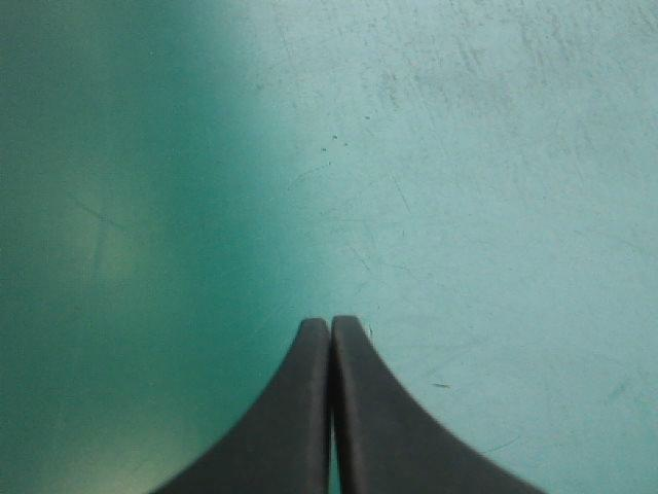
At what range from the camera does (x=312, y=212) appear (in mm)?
354

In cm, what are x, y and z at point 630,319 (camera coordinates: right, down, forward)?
(18.2, 5.8, 30.7)

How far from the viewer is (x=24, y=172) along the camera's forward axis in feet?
1.272

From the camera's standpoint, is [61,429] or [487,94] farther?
[487,94]

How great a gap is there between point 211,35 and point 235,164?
0.435ft

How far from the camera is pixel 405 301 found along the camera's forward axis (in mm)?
322

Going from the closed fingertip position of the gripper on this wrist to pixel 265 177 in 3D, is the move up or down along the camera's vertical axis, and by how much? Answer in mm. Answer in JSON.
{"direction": "up", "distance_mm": 64}

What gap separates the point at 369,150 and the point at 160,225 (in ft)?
0.521

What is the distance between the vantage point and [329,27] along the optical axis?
428mm

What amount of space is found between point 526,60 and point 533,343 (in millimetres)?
220

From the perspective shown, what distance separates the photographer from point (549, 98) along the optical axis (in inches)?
14.97

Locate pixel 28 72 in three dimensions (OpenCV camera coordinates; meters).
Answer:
(-0.249, -0.125, 0.432)

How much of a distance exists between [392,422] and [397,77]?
35.8cm

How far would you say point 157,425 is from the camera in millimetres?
302

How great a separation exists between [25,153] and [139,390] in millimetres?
212

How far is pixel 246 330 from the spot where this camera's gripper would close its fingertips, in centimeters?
21.2

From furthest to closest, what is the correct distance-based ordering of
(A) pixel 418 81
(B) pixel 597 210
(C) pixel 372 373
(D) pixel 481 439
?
(A) pixel 418 81, (B) pixel 597 210, (D) pixel 481 439, (C) pixel 372 373

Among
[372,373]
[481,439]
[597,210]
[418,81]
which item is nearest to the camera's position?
[372,373]

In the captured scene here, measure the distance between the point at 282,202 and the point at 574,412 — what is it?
0.723ft

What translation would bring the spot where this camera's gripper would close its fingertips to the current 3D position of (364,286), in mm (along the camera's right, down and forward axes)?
(24, 11, 208)

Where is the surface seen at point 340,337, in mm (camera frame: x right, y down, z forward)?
(3, 24, 104)

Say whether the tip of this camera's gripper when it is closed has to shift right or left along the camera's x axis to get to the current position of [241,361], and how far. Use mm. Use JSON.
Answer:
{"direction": "left", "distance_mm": 53}

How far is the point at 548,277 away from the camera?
322 mm

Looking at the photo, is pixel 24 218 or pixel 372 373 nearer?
pixel 372 373

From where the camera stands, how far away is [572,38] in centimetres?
40.3

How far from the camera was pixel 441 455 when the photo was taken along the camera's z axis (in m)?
0.065
